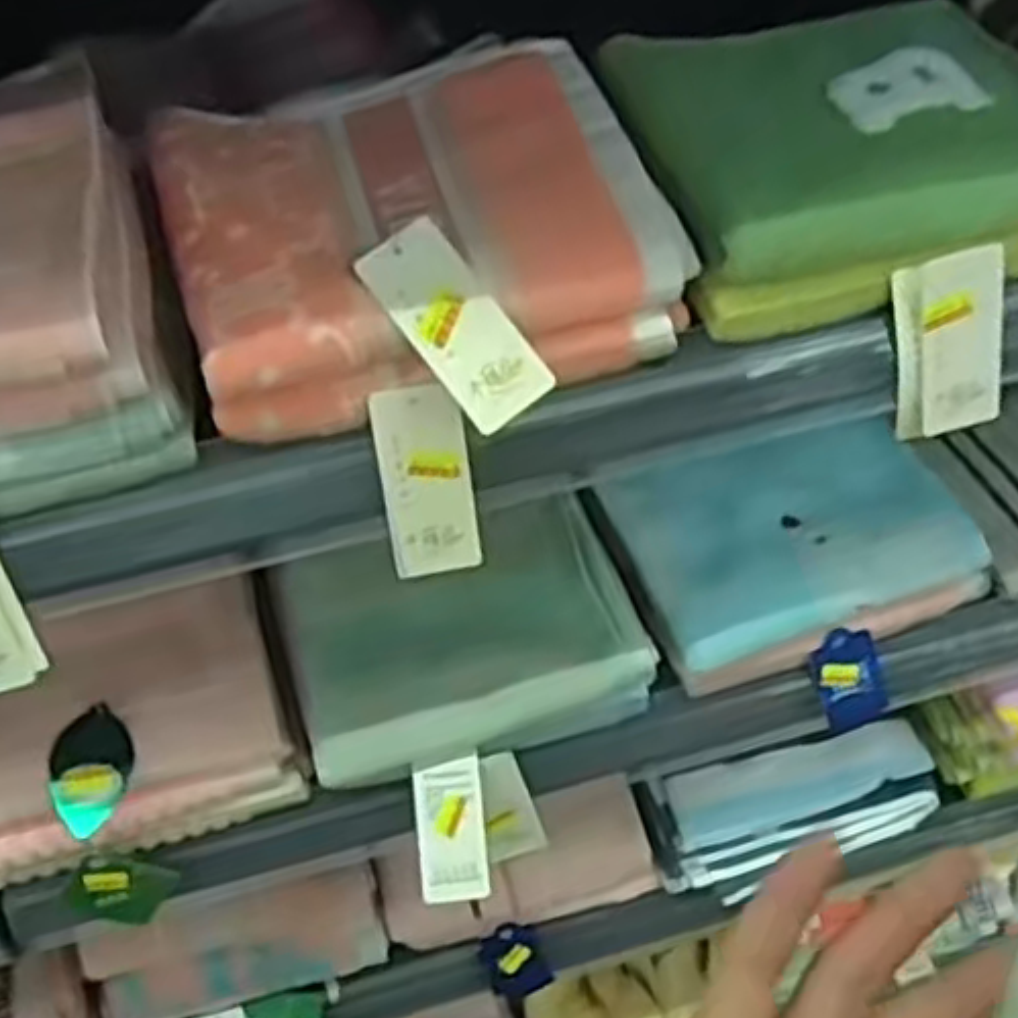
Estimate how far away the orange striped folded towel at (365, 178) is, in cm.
49.8
